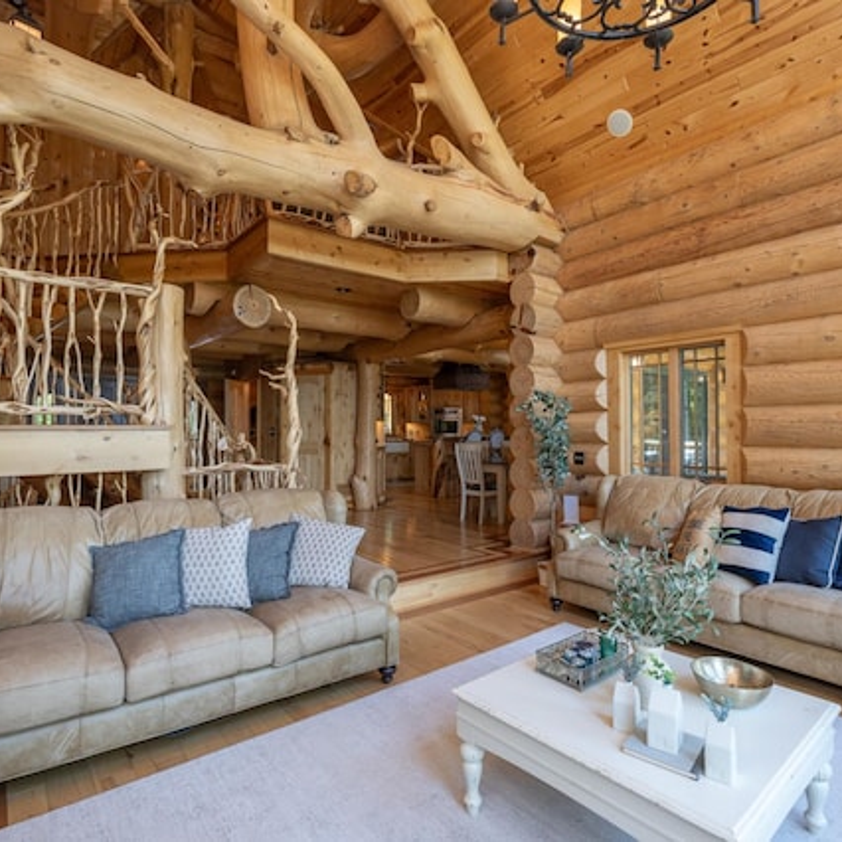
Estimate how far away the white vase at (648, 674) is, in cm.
194.6
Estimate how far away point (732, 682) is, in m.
2.029
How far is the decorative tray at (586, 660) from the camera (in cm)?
230.7
